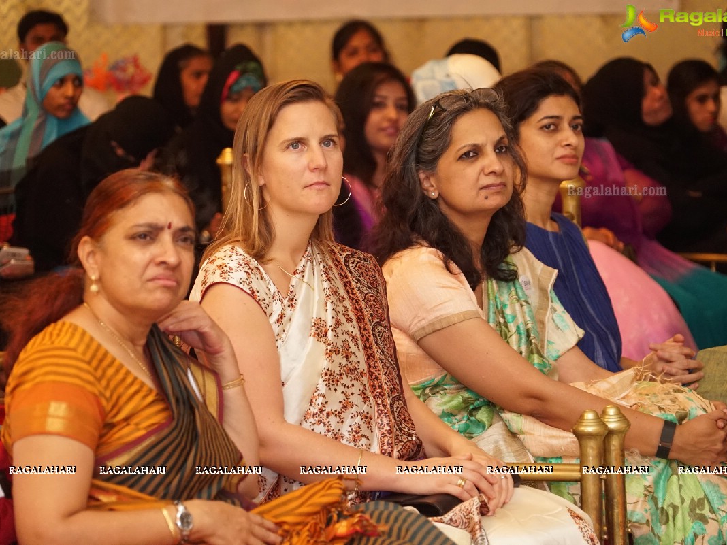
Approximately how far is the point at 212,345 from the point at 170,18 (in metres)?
6.61

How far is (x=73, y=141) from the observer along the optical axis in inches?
373

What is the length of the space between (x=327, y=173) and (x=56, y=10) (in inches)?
299

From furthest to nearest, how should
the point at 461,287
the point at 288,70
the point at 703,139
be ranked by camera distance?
1. the point at 288,70
2. the point at 703,139
3. the point at 461,287

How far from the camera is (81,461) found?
3.20 m

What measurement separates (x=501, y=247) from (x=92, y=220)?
7.83 feet

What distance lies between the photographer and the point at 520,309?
5712mm

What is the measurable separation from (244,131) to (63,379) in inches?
58.6

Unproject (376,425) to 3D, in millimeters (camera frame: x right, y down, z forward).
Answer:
(30, 347, 4594)

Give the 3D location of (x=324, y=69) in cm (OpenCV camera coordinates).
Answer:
(-25, -128, 1276)

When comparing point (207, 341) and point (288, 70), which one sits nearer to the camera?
point (207, 341)

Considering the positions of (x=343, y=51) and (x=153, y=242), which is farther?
(x=343, y=51)

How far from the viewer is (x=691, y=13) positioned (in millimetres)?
11232

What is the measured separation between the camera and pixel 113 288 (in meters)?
3.54

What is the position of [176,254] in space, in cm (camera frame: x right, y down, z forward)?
(-33, -3, 357)

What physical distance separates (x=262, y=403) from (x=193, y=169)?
5.38 metres

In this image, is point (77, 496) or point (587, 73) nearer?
point (77, 496)

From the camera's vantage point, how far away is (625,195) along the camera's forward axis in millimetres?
9079

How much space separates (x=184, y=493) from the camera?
3.59m

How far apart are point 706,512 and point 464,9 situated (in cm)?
592

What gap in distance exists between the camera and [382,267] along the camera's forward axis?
5.52 metres

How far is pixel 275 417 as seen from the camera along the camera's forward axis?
13.9 feet

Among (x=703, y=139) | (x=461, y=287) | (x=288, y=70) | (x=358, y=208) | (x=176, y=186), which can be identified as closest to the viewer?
(x=176, y=186)
